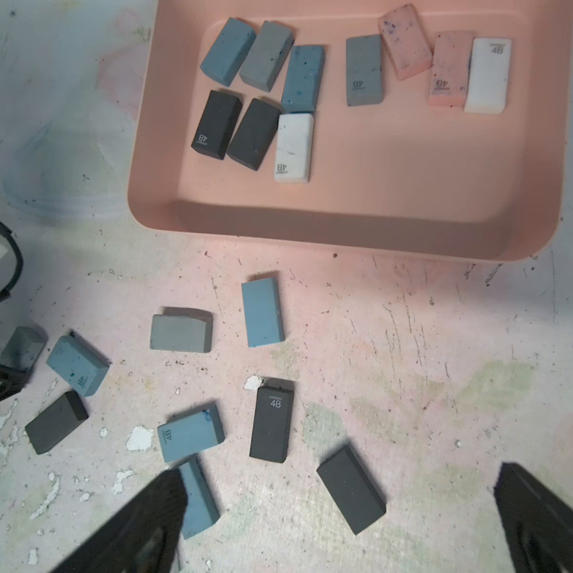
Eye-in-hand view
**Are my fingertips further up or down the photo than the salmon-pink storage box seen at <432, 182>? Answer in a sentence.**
The fingertips are further down in the photo.

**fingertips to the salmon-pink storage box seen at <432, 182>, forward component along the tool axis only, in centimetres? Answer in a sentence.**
Looking down the gripper's axis, the fingertips are behind the salmon-pink storage box seen at <432, 182> by 17.7 cm.

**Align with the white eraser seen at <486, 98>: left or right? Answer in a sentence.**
The lateral correction needed for the white eraser seen at <486, 98> is to the right.

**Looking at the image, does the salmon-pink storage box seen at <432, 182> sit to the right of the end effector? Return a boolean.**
true

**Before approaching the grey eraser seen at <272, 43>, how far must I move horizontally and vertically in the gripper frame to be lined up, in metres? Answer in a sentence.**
The gripper should go 0.048 m to the left and 0.138 m up.

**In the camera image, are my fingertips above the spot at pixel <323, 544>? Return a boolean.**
True.

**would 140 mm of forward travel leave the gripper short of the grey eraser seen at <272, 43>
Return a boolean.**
true

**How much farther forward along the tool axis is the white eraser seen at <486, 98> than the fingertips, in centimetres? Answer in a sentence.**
Looking down the gripper's axis, the fingertips are behind the white eraser seen at <486, 98> by 19.1 cm.

